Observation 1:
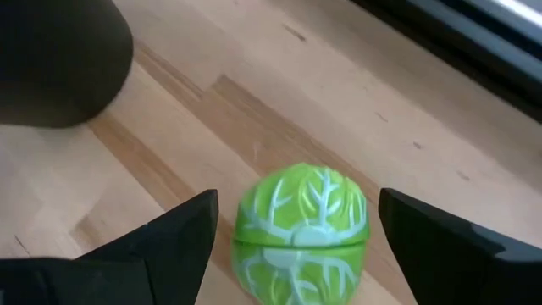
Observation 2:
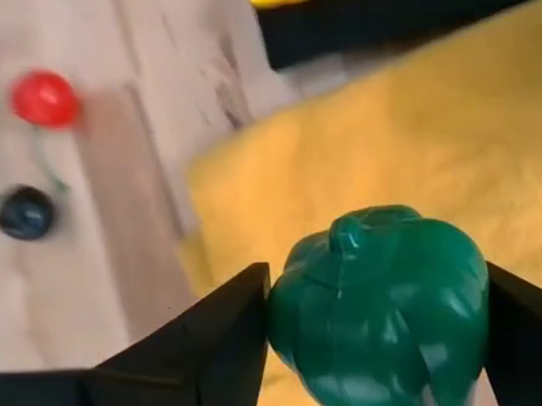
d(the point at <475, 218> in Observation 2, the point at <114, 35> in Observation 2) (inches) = 7.0
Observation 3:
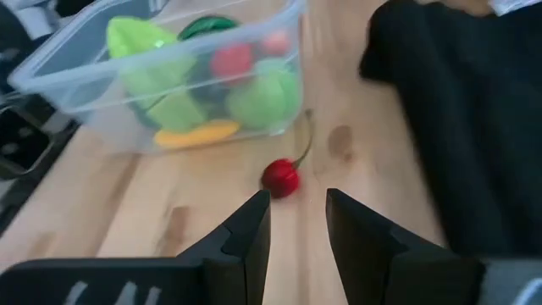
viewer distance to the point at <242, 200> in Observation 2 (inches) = 7.2
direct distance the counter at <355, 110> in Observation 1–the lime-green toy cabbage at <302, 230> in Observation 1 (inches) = 2.8
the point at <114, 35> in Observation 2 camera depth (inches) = 8.4
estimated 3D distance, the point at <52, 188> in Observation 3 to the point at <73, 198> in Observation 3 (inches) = 1.2
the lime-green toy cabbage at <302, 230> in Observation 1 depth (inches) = 3.3
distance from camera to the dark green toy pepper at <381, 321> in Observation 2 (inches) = 3.1
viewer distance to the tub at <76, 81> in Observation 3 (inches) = 5.5
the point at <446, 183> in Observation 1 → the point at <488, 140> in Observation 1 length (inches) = 1.1
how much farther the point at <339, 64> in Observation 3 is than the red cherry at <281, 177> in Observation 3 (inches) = 3.0
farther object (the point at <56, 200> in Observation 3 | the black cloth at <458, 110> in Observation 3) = point at <56, 200> in Observation 3
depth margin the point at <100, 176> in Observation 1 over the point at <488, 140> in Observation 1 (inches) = 0.8
